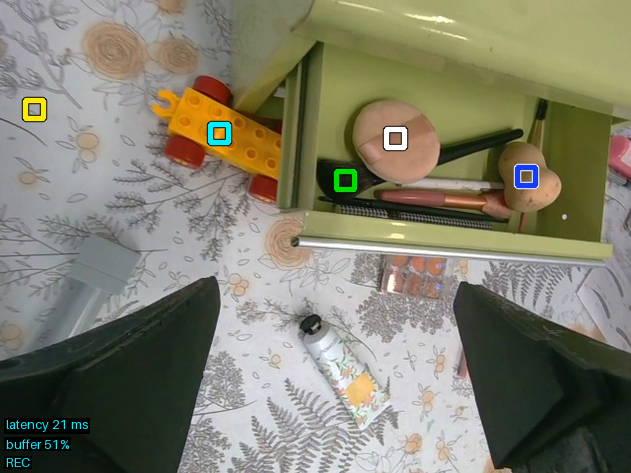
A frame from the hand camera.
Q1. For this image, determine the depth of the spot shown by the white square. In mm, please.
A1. 265

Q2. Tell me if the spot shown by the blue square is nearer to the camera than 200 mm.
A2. Nope

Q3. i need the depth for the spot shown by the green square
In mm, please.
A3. 263

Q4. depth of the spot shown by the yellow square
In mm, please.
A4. 282

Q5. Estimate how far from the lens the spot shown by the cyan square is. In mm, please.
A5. 296

